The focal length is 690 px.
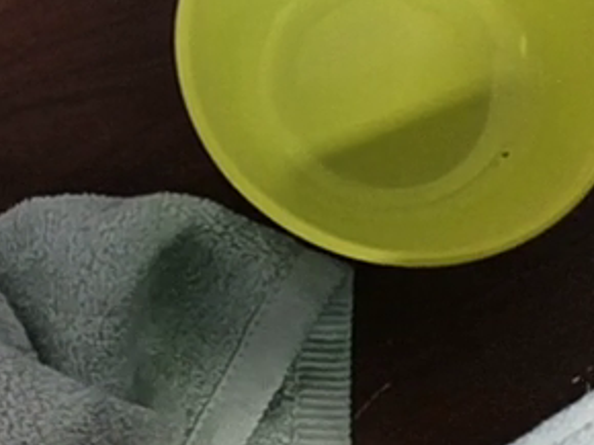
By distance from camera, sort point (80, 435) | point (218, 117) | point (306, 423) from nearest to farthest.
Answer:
point (80, 435)
point (218, 117)
point (306, 423)

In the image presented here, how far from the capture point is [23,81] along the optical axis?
8.06 inches

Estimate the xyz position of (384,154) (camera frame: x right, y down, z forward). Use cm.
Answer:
(2.5, -1.9, 19.5)

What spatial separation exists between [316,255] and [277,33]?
0.06 metres

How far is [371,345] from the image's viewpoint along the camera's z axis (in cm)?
19.5

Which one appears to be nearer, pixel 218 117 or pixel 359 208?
pixel 218 117

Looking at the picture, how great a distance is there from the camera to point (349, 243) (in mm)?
147

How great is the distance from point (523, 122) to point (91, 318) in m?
0.13

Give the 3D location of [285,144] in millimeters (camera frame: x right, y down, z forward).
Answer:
(-3, -22, 192)

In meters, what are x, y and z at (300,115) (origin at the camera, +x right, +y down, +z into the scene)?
(0.001, -0.030, 0.194)

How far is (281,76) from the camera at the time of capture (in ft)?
0.63

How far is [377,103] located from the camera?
196 millimetres

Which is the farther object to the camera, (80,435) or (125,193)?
(125,193)

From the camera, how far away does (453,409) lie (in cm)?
19.2

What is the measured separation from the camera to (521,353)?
0.640 ft

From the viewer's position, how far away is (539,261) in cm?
19.9

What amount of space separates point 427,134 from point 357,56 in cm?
3.1

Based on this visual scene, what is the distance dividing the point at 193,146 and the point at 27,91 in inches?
2.25

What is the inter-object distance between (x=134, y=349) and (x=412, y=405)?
0.08 metres

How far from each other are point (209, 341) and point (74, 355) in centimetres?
3.9

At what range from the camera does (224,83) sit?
0.558ft

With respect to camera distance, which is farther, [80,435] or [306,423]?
[306,423]

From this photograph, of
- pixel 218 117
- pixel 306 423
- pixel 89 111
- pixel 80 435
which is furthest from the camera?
pixel 89 111
